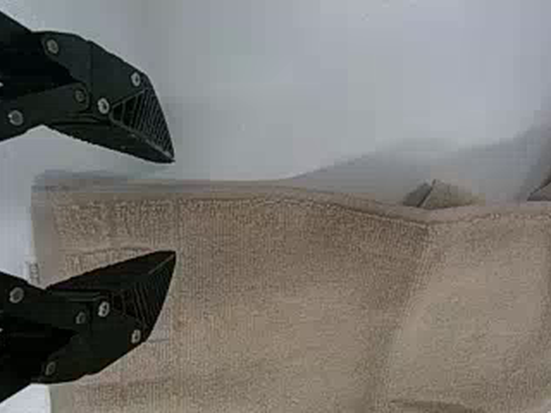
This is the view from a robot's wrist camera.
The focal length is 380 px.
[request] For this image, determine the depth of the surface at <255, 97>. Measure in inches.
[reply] The camera is 8.0 inches from the surface at <255, 97>.
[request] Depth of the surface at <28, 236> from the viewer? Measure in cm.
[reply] About 20.3 centimeters from the camera.
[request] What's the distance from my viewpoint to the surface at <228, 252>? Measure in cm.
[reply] That's 22.6 centimeters.
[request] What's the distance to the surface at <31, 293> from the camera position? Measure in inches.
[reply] Estimated at 4.5 inches.
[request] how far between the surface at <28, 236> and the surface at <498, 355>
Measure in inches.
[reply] 12.0 inches or so.
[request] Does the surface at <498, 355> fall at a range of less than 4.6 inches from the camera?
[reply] No
